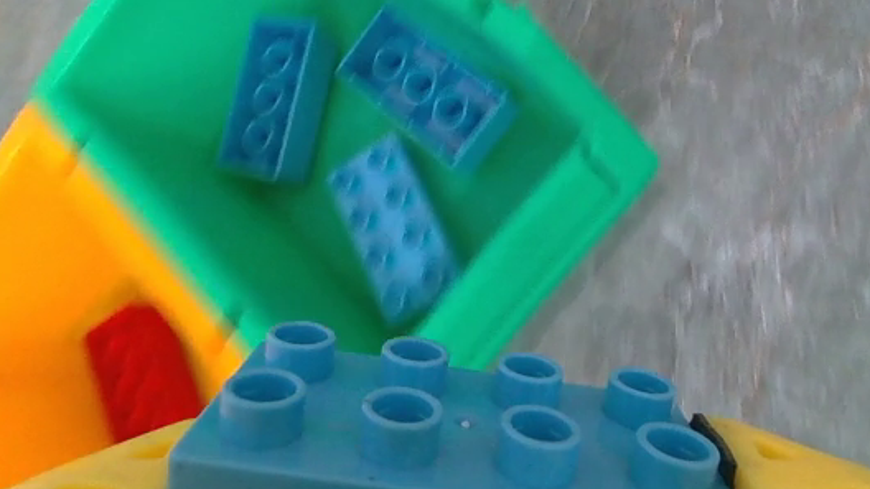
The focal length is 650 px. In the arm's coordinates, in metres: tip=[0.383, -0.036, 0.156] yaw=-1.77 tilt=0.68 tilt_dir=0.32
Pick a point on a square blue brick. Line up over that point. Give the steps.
Square blue brick: at (450, 109)
Spot straight below the gripper: (469, 457)
Offset right in the picture ≈ -0.054 m
Offset up in the picture ≈ 0.090 m
Picture right, in the arm's axes = (cos(yaw), sin(yaw)) = (cos(-1.77), sin(-1.77)) = (-0.198, -0.980)
Picture up, in the arm's axes = (-sin(yaw), cos(yaw)) = (0.980, -0.198)
Move = offset right × picture right + offset up × picture up = -0.054 × (-0.198, -0.980) + 0.090 × (0.980, -0.198) = (0.099, 0.035) m
Goal = tip + move = (0.383, -0.036) + (0.099, 0.035) = (0.482, -0.001) m
Length of the move = √(0.099² + 0.035²) = 0.105 m
Lined up before the move (within 0.02 m)? 0.105 ≥ 0.02, so no
